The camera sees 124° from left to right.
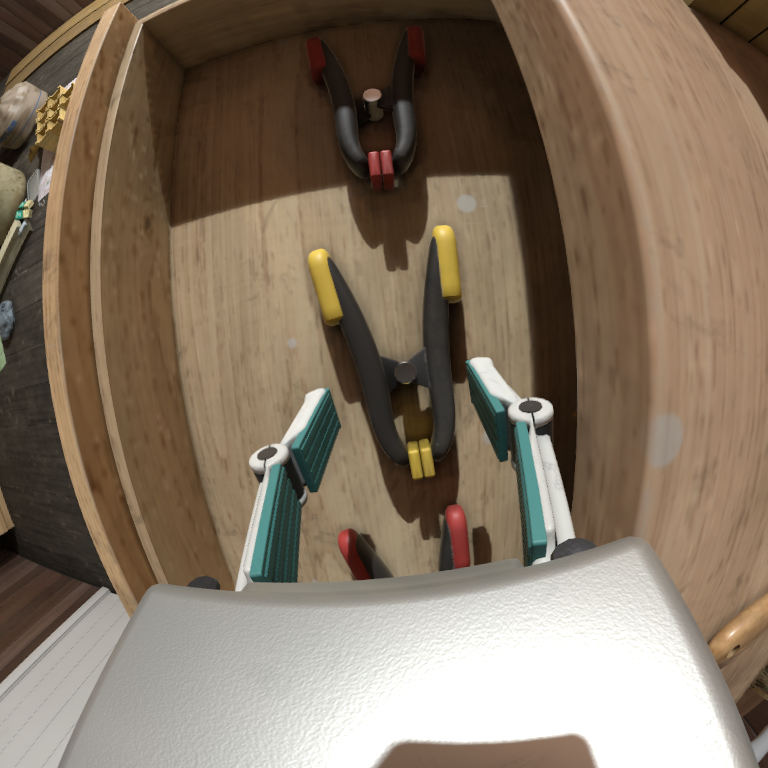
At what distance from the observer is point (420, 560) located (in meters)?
0.253

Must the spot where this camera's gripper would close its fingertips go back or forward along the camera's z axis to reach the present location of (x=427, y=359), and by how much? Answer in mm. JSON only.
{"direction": "forward", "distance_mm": 38}

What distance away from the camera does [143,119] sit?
16.8 centimetres

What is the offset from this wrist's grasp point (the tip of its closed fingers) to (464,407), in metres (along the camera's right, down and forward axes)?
(0.046, 0.004, 0.063)

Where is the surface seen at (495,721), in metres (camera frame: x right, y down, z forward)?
(0.013, 0.038, 0.026)

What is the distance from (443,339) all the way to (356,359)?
53mm

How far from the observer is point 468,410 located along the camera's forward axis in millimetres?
235

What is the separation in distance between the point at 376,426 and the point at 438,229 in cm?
12.7

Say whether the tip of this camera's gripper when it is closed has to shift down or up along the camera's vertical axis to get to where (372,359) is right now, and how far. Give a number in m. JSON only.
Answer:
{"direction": "up", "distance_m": 0.027}

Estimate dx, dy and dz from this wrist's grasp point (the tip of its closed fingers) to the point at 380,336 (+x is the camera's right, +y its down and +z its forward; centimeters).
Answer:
(-1.0, -4.3, 5.9)

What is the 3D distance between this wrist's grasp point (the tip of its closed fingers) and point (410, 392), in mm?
64

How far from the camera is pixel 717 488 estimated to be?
0.074 meters

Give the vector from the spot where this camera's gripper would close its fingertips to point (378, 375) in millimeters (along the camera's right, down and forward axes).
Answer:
(-11, -17, 40)

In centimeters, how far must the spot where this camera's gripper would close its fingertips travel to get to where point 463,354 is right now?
8.0

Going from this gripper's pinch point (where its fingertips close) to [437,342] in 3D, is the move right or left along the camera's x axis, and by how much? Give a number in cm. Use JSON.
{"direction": "right", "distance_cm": 2.3}

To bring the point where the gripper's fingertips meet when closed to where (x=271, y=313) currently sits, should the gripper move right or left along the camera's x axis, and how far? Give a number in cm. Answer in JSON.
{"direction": "left", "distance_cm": 8.5}

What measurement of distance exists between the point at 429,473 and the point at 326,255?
149 millimetres

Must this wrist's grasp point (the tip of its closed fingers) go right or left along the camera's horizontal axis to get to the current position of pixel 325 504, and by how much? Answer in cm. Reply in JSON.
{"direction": "left", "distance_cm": 5.1}

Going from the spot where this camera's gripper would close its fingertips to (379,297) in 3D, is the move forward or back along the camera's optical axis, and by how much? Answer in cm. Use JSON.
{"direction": "forward", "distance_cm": 5.5}

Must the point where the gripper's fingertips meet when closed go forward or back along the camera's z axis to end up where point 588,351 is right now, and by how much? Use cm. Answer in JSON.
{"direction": "back", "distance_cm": 6.4}
